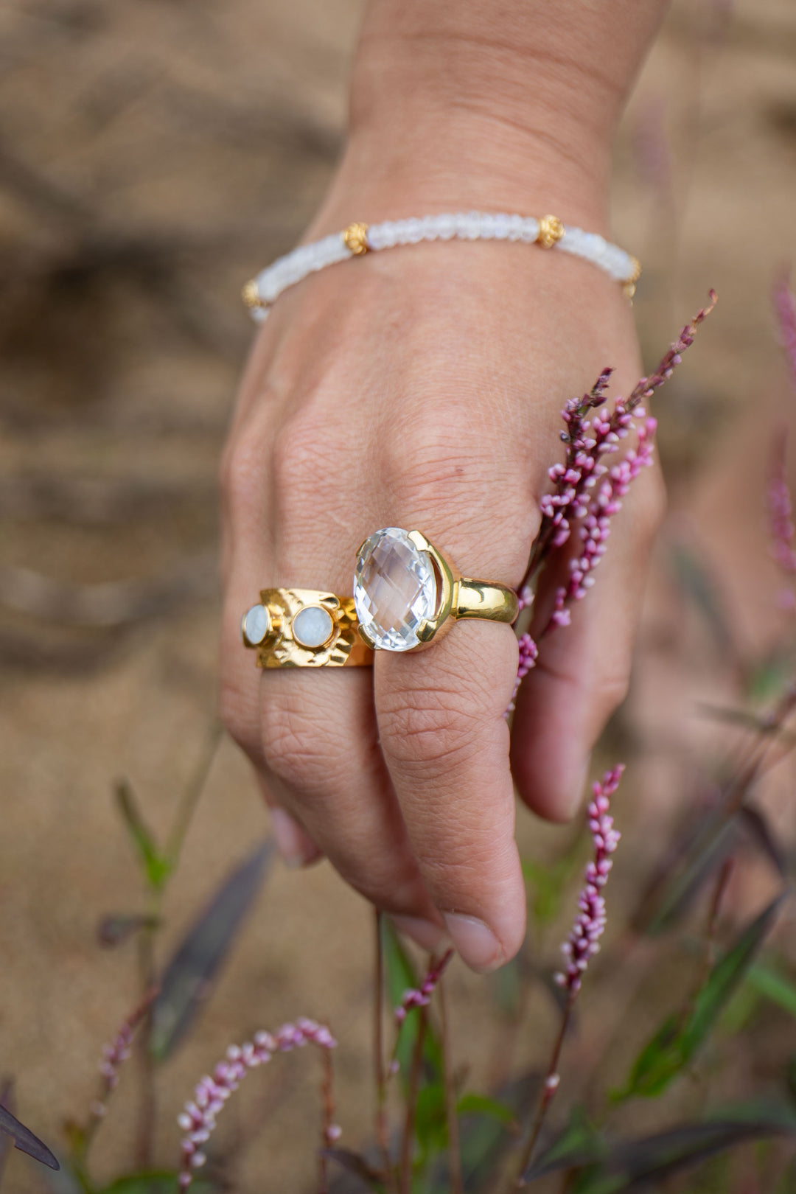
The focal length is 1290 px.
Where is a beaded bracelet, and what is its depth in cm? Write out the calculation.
Location: (437, 229)
Endpoints: (244, 287), (634, 258)
Size in pixels = sqrt((634 - 244)^2 + (287 - 258)^2) = 391 px
True size: about 6.7 cm
Depth = focal length * true size / size in pixels = 1290 * 6.7 / 391 = 22.1 cm
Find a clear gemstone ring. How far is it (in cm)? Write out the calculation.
Location: (418, 592)
Endpoints: (354, 581), (518, 610)
Size in pixels = sqrt((518 - 354)^2 + (610 - 581)^2) = 167 px
True size: about 2.5 cm
Depth = focal length * true size / size in pixels = 1290 * 2.5 / 167 = 19.3 cm
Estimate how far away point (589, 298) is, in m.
0.22
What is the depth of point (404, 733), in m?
0.20
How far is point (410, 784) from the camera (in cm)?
19.8
